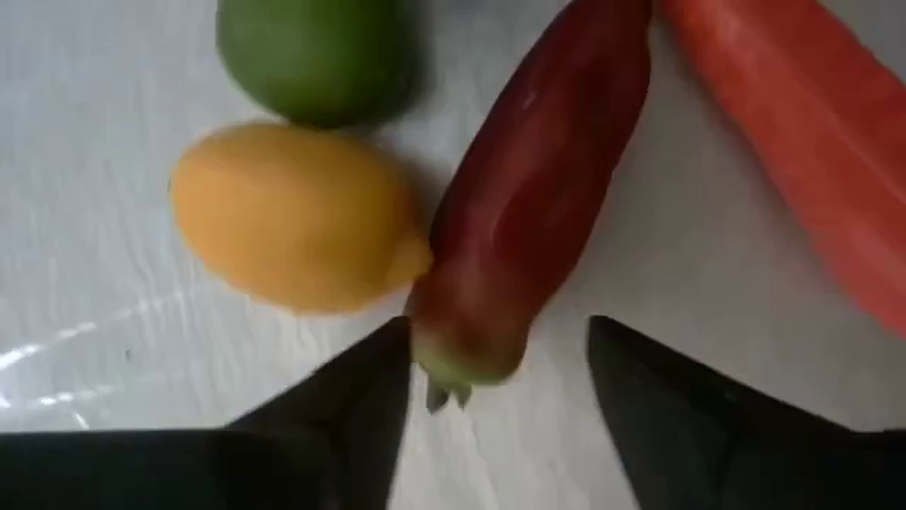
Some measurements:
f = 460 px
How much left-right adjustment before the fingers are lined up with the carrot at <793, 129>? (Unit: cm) 7.8 centimetres right
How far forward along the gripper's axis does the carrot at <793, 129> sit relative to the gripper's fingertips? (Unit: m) about 0.027 metres
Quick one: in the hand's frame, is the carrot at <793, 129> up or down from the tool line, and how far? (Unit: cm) 4.7 centimetres up
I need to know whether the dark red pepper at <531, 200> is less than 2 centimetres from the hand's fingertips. no
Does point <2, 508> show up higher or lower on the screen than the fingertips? lower
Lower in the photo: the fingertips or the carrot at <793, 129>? the fingertips
